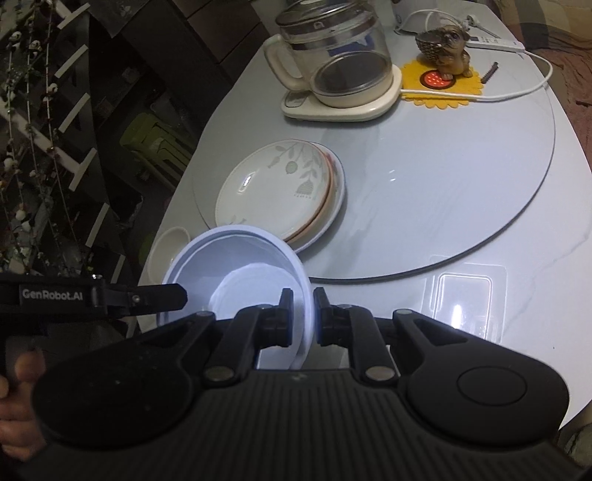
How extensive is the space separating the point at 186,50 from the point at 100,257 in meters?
1.247

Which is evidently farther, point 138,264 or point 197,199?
point 138,264

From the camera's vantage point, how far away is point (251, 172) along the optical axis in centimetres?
42.8

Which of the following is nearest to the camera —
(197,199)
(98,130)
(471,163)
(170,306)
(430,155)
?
(170,306)

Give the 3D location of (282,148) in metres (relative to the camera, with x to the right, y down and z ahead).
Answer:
(-0.026, -0.123, 0.414)

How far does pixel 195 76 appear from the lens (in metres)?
1.389

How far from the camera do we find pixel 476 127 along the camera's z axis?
336 millimetres

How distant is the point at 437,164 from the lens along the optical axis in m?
0.338

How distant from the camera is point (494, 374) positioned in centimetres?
4.7

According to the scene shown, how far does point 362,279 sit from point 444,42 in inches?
15.96

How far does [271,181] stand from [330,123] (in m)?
0.155

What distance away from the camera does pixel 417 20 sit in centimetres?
45.8

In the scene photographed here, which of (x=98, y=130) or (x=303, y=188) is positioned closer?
(x=303, y=188)

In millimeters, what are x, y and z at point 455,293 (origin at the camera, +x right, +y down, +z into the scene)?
(181, 76, 276)

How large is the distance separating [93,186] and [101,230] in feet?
0.897

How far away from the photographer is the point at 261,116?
0.576 meters

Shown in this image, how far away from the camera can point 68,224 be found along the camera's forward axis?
973 mm

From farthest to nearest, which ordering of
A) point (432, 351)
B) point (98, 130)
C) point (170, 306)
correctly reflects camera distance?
point (98, 130), point (170, 306), point (432, 351)

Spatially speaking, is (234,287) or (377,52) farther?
(377,52)

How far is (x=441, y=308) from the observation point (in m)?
0.278

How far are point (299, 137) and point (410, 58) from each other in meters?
0.305

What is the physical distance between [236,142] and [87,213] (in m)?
1.211

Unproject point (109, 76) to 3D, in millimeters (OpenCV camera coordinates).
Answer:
(-1558, -1237, 1591)
